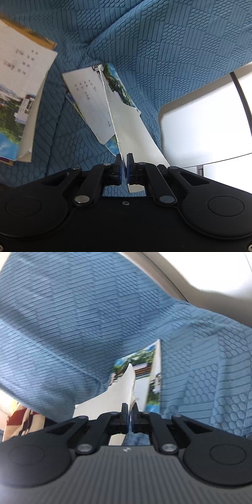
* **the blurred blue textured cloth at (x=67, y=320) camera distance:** 35.7 cm
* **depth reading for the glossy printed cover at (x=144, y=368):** 33.3 cm
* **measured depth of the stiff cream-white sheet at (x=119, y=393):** 17.7 cm
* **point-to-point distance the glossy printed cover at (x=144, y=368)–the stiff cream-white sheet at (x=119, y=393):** 16.9 cm
